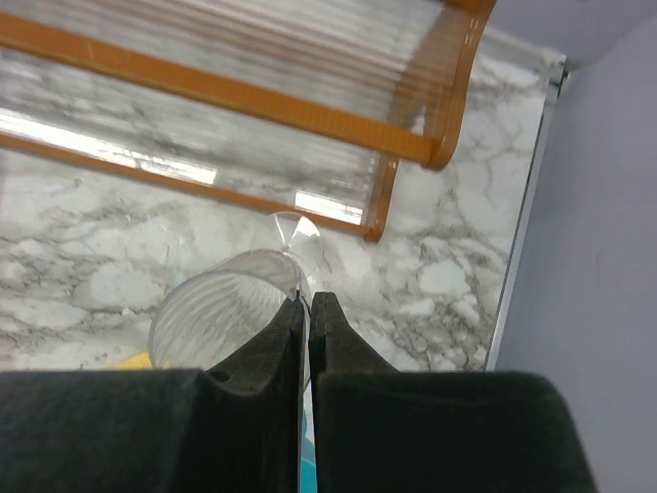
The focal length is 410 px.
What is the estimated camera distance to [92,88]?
396 mm

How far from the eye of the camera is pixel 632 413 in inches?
12.55

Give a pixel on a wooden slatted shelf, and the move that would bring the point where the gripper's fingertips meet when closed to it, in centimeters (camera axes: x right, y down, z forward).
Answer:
(237,98), offset (-5.3, -11.5, 11.1)

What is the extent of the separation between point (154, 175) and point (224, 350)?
0.255 m

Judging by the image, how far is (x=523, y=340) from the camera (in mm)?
458

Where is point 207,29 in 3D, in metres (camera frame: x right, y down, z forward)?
(-0.129, -0.230, 0.420)

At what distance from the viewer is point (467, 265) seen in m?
0.449

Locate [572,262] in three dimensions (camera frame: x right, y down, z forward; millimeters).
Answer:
(257, 15, 425)

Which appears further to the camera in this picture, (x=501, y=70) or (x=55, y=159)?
(x=501, y=70)

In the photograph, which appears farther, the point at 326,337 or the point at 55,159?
the point at 55,159

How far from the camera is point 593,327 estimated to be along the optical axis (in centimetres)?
37.6

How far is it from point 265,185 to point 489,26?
0.334 meters

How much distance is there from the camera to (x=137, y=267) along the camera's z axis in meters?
0.391

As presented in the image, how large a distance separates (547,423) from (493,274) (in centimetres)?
45.3

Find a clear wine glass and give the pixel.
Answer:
[217,309]

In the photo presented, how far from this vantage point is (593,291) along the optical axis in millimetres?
388

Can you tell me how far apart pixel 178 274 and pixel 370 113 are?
0.264m

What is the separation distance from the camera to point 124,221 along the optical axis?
15.46 inches

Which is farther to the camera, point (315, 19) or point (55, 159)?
point (315, 19)
